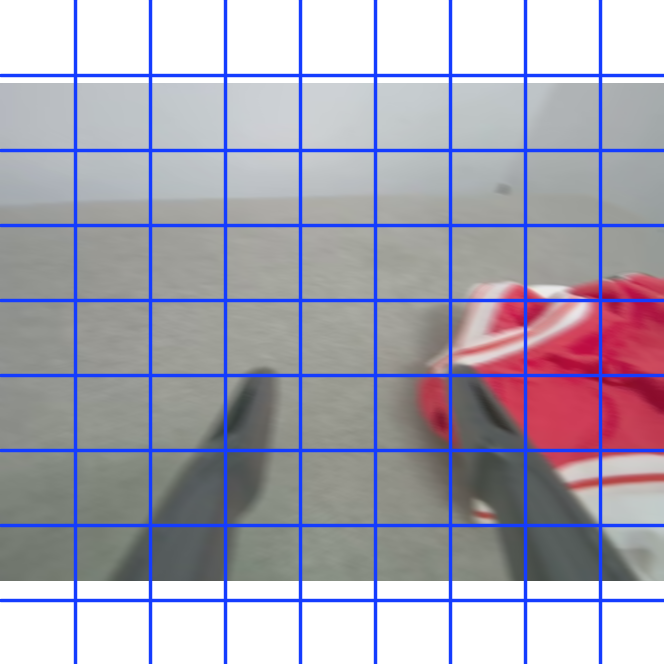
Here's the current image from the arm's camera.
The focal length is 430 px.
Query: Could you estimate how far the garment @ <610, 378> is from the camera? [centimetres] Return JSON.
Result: {"answer_cm": 20.5}
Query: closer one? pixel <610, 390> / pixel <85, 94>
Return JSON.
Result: {"answer": "pixel <610, 390>"}
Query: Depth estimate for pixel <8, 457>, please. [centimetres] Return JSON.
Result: {"answer_cm": 18.5}
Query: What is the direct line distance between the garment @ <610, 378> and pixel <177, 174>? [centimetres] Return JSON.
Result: {"answer_cm": 43.9}
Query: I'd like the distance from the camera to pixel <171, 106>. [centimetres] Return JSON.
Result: {"answer_cm": 41.0}
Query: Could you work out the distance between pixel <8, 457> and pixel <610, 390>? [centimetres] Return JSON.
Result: {"answer_cm": 27.4}
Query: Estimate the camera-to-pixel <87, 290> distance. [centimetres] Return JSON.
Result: {"answer_cm": 25.5}
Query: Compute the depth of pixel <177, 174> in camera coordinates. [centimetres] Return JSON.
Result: {"answer_cm": 45.9}
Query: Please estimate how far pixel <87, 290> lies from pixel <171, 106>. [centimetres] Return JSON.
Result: {"answer_cm": 24.7}
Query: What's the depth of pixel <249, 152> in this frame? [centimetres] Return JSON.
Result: {"answer_cm": 48.2}
